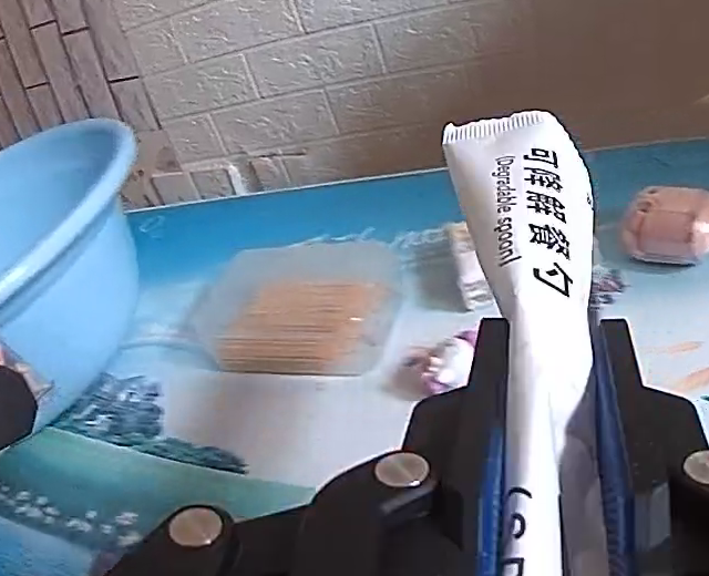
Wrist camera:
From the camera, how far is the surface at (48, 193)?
approx. 45.0 centimetres

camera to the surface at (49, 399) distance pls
approx. 32.0 centimetres

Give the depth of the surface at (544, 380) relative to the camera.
approx. 9.8 centimetres

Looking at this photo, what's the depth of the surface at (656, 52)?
approx. 70.4 centimetres

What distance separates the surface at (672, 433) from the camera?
approx. 8.4 centimetres

